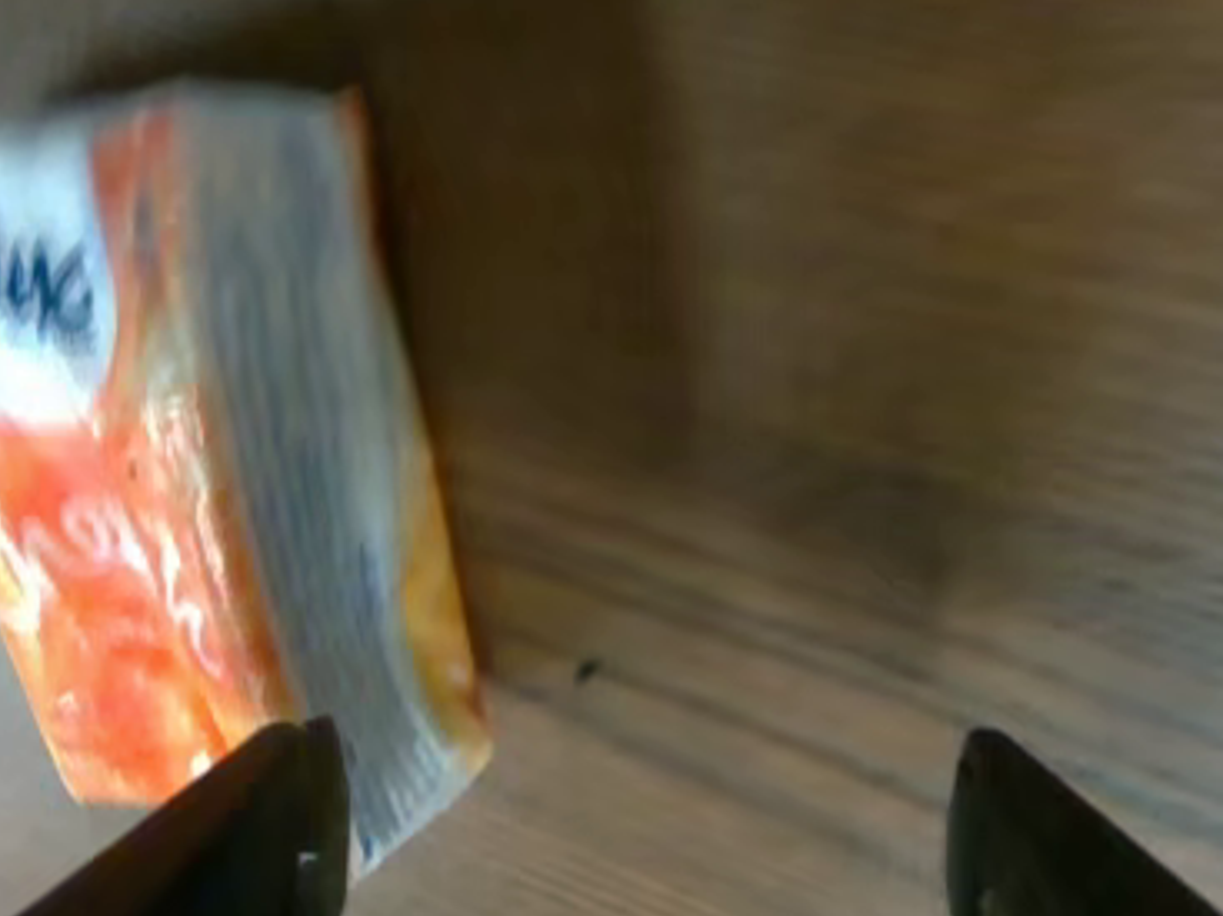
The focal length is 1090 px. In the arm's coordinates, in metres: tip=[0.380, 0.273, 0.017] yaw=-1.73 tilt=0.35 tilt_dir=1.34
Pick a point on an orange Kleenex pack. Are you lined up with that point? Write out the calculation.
Orange Kleenex pack: pixel (98, 278)
Spot straight below the gripper: (692, 637)
Offset right in the image ≈ -0.047 m
Offset up in the image ≈ 0.042 m
Image right, in the arm's axes = (cos(yaw), sin(yaw)) = (cos(-1.73), sin(-1.73)) = (-0.159, -0.987)
Image up, in the arm's axes = (-sin(yaw), cos(yaw)) = (0.987, -0.159)
Move = offset right × image right + offset up × image up = -0.047 × (-0.159, -0.987) + 0.042 × (0.987, -0.159) = (0.049, 0.040) m
New position = tip + move = (0.380, 0.273) + (0.049, 0.040) = (0.429, 0.313) m
Distance to move = √(0.049² + 0.040²) = 0.063 m
Lined up (within 0.02 m)? 0.063 ≥ 0.02, so no
